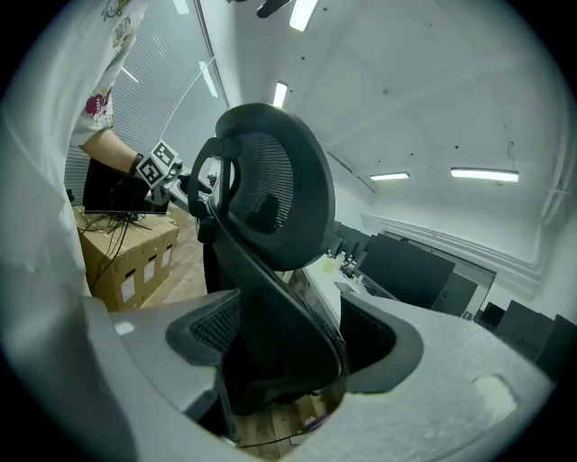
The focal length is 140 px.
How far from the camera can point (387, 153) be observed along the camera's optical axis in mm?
2559

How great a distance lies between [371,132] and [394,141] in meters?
0.504

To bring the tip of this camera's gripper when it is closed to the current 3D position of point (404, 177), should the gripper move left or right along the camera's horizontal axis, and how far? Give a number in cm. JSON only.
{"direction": "right", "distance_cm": 239.8}

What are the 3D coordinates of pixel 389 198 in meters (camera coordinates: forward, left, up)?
(3.561, -3.041, 0.890)

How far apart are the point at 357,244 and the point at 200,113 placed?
3004 millimetres

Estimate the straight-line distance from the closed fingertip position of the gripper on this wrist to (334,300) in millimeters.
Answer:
631

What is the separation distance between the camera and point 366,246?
1450mm

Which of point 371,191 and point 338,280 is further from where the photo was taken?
point 371,191

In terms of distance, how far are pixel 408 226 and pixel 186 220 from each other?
474.6 centimetres

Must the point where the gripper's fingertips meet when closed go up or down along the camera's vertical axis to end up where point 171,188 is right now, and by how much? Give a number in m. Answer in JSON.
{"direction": "up", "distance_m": 0.148}

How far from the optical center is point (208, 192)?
1.213 feet

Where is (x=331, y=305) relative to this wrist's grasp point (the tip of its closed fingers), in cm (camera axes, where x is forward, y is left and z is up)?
(45.5, -20.1, -30.6)

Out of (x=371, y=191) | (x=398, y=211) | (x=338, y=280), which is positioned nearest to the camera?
(x=338, y=280)

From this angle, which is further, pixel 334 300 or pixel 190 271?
pixel 190 271

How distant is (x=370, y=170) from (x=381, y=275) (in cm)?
391.0

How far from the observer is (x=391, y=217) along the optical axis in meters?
3.312

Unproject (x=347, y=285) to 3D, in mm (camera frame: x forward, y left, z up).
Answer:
(847, -399, -398)

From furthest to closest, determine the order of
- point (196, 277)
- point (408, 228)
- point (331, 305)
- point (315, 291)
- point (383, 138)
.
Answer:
point (408, 228)
point (383, 138)
point (196, 277)
point (315, 291)
point (331, 305)

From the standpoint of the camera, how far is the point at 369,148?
9.128 feet

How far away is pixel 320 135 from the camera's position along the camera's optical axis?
130.95 inches

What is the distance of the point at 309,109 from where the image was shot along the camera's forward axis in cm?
251.6

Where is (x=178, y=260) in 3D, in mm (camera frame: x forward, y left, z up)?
(1285, 1269, -378)

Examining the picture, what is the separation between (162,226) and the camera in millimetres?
882

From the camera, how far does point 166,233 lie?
0.834 m

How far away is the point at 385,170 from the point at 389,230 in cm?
169.3

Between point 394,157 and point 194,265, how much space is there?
14.089 feet

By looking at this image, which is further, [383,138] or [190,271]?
[383,138]
